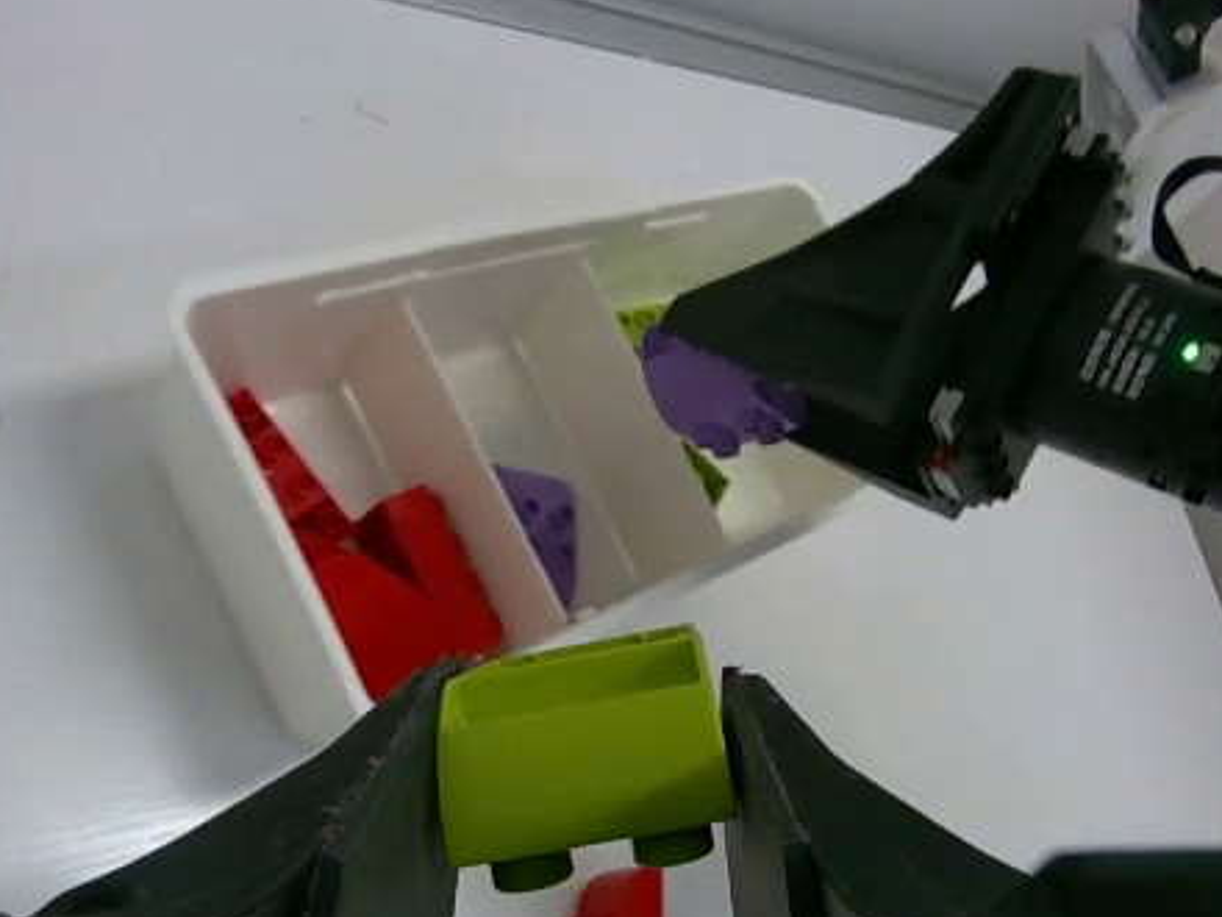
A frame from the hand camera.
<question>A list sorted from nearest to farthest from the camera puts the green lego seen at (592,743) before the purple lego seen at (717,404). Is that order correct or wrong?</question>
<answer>Correct</answer>
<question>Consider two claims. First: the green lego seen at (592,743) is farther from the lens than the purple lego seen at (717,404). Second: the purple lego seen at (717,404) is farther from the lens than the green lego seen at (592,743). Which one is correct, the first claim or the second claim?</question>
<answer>The second claim</answer>
